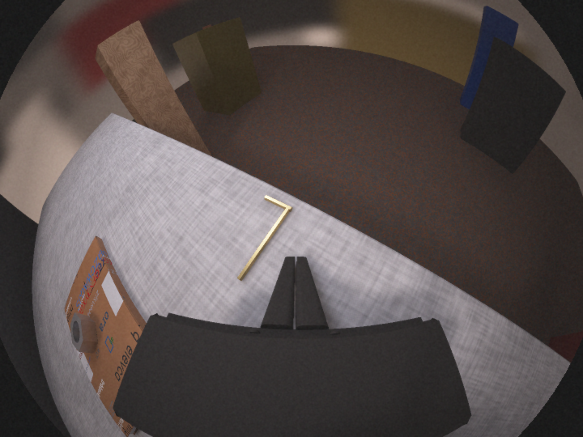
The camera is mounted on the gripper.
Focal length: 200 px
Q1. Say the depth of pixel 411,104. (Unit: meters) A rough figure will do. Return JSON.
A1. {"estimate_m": 1.67}

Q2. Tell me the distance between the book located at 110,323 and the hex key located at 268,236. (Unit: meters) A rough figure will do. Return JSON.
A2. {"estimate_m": 0.18}

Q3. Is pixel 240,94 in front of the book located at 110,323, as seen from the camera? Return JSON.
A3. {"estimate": false}

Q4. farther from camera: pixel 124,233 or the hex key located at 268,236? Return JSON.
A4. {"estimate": "pixel 124,233"}

